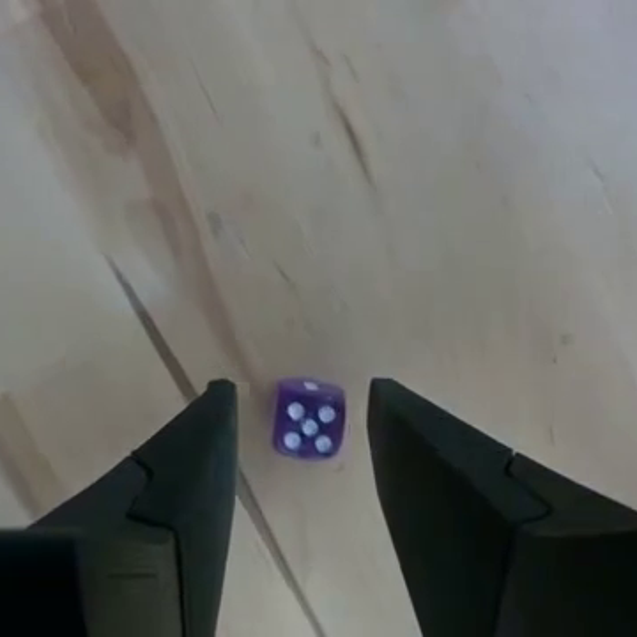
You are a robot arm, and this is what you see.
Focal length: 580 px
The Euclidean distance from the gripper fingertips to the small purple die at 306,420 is one centimetre.
